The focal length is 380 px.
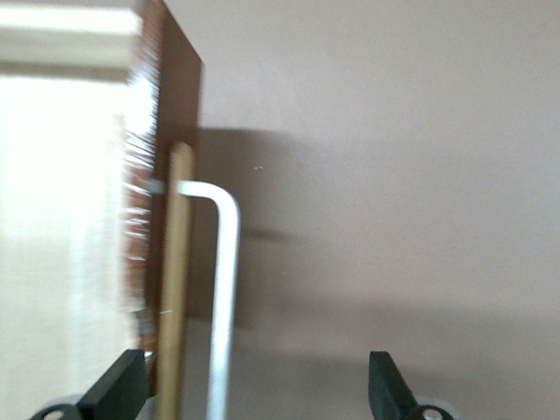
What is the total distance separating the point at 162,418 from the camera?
7.28 inches

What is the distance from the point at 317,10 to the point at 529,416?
38.6 centimetres

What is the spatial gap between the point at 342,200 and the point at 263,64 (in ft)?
0.458

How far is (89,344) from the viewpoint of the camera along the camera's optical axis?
0.774 ft

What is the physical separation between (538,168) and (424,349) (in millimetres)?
177

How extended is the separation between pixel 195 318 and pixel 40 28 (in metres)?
0.250

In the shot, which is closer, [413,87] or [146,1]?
[146,1]

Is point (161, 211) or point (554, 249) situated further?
point (554, 249)

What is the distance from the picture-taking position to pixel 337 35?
0.329m

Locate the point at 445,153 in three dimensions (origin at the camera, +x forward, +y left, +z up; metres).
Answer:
(0.316, -0.139, 0.047)

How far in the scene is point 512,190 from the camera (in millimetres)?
309

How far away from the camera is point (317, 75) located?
1.088ft

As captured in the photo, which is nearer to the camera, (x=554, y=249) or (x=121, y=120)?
(x=121, y=120)

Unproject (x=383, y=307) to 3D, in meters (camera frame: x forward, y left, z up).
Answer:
(0.323, -0.089, -0.084)

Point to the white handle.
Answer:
[224,289]

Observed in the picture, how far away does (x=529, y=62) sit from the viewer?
1.008 feet

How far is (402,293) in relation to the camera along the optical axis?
321 millimetres

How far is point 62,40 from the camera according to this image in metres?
0.197
